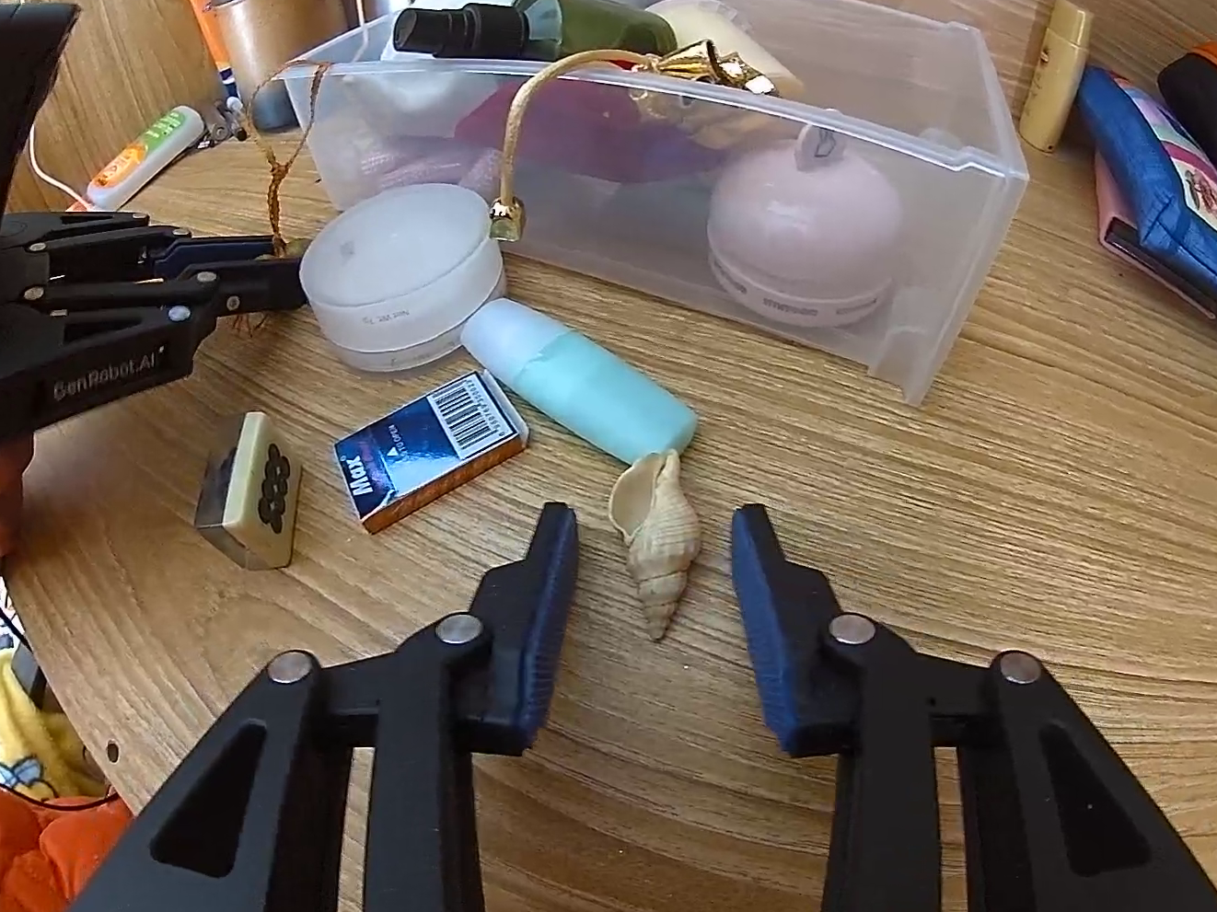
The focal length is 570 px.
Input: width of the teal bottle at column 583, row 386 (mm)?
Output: 23 mm.
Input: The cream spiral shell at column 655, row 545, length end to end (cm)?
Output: 3.3 cm.
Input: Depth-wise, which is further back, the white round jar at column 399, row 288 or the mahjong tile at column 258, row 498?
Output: The white round jar.
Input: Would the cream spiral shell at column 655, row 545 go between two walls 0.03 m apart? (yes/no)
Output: Yes.
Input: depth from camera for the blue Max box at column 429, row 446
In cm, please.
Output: 13.8 cm.
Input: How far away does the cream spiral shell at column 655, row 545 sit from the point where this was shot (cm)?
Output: 11.5 cm.
